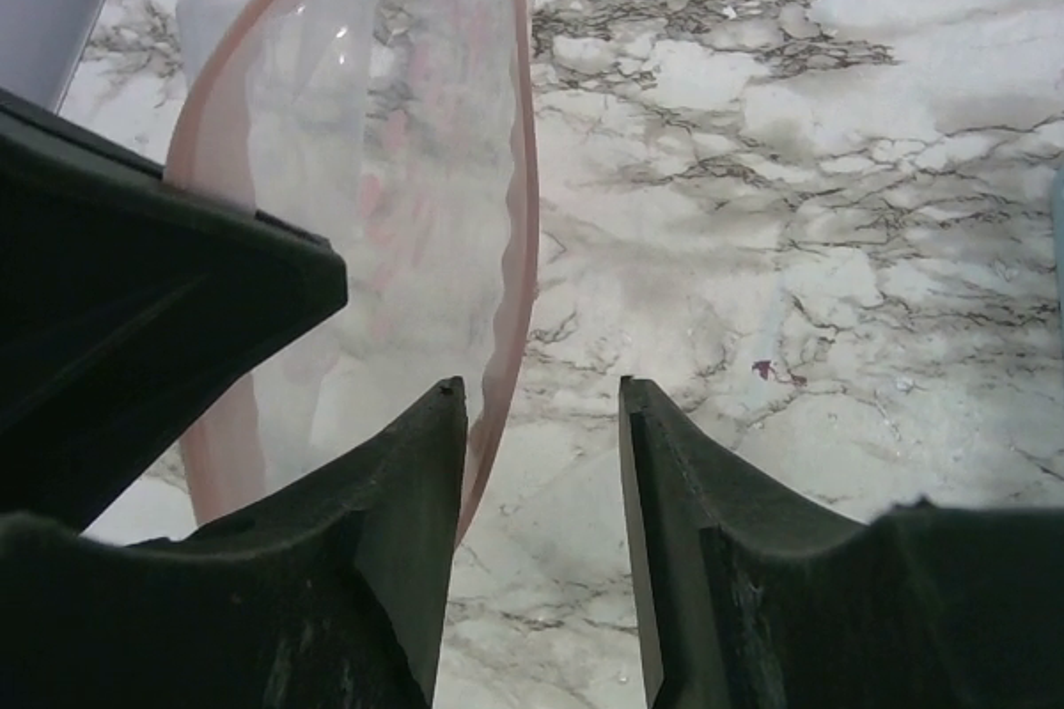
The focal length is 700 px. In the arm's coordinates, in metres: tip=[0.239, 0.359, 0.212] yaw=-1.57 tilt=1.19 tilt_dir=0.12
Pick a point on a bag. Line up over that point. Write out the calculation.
Bag: at (357, 109)
Spot straight below the gripper: (676, 467)
Gap right in the picture ≈ -0.180 m
Gap up in the picture ≈ 0.218 m
Picture right, in the arm's axes = (cos(yaw), sin(yaw)) = (cos(-1.57), sin(-1.57)) = (0.001, -1.000)
Picture up, in the arm's axes = (-sin(yaw), cos(yaw)) = (1.000, 0.001)
Move = gap right · picture right + gap up · picture up = -0.180 · (0.001, -1.000) + 0.218 · (1.000, 0.001) = (0.218, 0.180) m
New position = tip + move = (0.239, 0.359) + (0.218, 0.180) = (0.457, 0.539) m
Length of the move = √(0.218² + 0.180²) = 0.283 m
Lined up before the move (within 0.02 m)? 0.283 ≥ 0.02, so no
